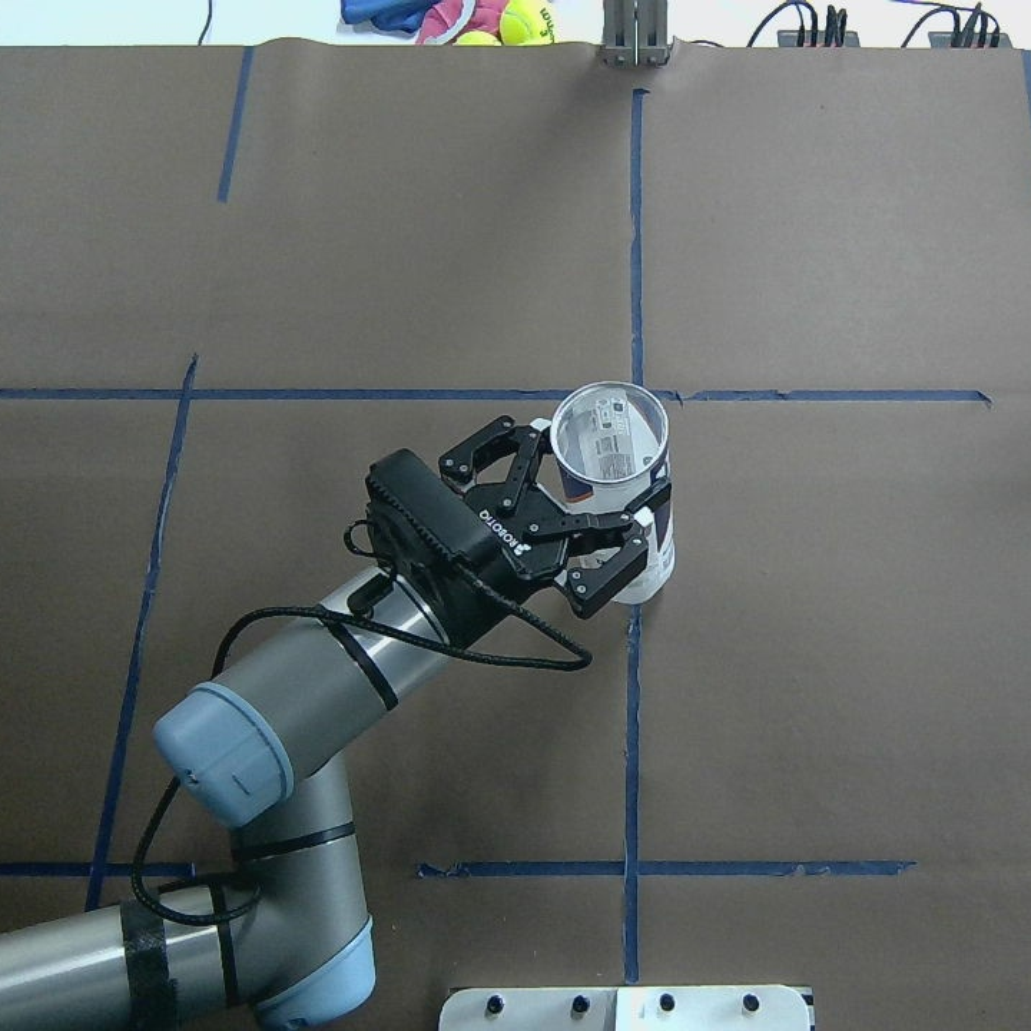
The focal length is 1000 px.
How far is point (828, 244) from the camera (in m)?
0.955
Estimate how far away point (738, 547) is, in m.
0.850
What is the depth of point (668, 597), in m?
0.829
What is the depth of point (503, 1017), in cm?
70.6
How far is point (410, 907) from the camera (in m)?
0.744
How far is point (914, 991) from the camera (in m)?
0.730
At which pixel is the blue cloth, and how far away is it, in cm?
(391, 17), 117.7 cm
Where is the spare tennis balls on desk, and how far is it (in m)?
(523, 22), 1.113 m
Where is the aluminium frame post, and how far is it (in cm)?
(633, 30), 99.1 cm
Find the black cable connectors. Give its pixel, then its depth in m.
(975, 29), 1.122 m
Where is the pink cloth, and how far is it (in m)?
(487, 15), 1.154 m
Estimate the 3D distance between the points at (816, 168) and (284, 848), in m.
0.767
